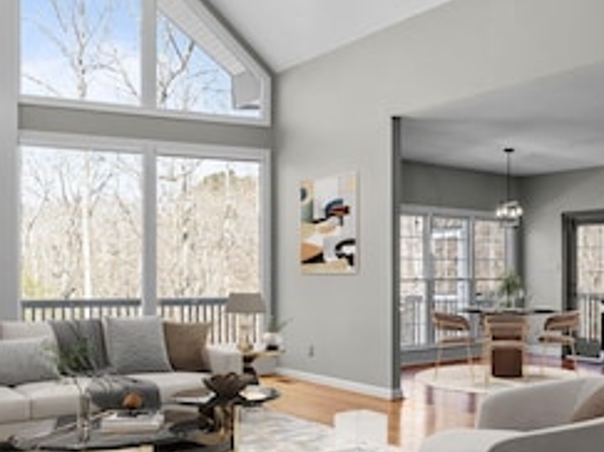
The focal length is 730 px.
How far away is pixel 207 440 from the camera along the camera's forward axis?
360cm

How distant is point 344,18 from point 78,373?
401 cm

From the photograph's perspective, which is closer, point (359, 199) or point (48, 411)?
point (48, 411)

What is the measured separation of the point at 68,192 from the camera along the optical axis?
766 cm

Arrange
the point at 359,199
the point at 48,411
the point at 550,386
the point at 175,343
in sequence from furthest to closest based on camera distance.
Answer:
the point at 359,199, the point at 175,343, the point at 48,411, the point at 550,386

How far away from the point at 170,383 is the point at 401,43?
355 cm

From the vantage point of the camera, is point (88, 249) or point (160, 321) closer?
point (160, 321)

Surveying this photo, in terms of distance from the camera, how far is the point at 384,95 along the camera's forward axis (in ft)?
22.2

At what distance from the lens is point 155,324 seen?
5925 mm

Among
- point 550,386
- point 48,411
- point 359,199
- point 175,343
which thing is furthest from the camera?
point 359,199

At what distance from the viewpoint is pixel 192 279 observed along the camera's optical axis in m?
8.19

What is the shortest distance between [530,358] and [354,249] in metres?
3.88

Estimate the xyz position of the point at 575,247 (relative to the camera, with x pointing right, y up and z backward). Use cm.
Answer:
(409, -32, -1038)

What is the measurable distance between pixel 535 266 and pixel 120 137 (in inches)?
251

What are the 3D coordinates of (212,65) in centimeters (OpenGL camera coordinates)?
(-94, 175, -837)

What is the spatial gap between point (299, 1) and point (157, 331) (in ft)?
11.4

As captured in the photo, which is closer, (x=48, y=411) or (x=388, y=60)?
(x=48, y=411)

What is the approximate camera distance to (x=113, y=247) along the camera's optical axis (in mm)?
7839

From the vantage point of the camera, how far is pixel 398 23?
6601 mm

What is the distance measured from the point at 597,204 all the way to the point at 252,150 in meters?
5.01

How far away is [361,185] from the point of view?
7.02 meters

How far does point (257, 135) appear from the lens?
837 cm

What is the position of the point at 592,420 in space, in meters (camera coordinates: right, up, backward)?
(1.08, -0.73, -2.54)
